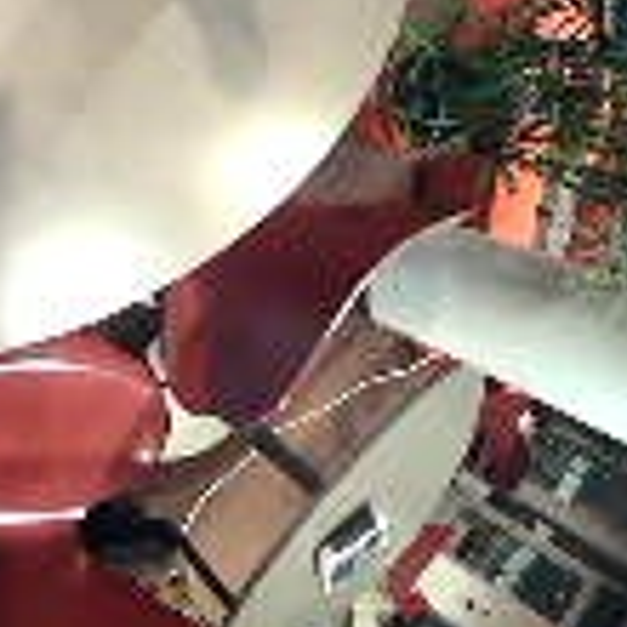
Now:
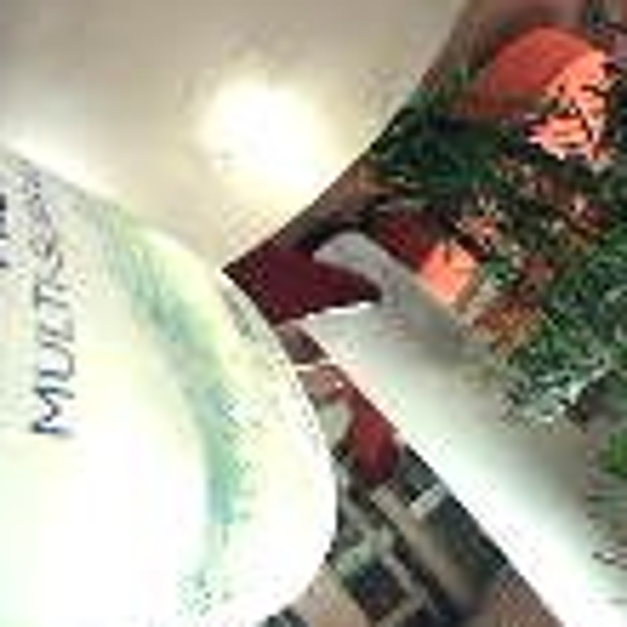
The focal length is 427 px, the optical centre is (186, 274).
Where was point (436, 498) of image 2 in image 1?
[577, 477]
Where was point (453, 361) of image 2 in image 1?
[557, 298]
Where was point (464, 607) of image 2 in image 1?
out of view
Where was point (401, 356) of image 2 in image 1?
[503, 313]
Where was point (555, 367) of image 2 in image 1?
out of view
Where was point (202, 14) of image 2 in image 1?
out of view
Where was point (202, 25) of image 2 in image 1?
out of view
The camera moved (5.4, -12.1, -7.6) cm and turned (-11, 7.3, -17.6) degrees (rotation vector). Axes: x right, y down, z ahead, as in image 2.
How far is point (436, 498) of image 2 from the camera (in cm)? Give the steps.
Match in image 1: (577, 477)
Lens distortion: too large to triangulate
Estimated depth ≈ 401.5 cm
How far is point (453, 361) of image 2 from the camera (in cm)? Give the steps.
Match in image 1: (557, 298)
Lens distortion: too large to triangulate
Estimated depth ≈ 129.2 cm
